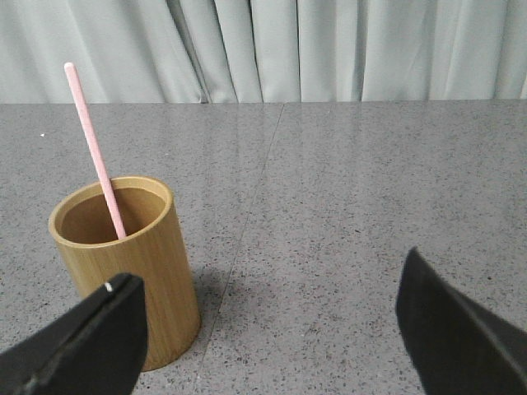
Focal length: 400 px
Quick one: fingertip distance to the bamboo cylinder?

approx. 167 mm

Before grasping, in my camera's picture, do I need to go up or down to point straight at the pink chopstick?

up

Would a move to the left bring the gripper in line with the pink chopstick?

yes

Would the hand remain short of the pink chopstick following a 300 mm forward move along its axis?

no

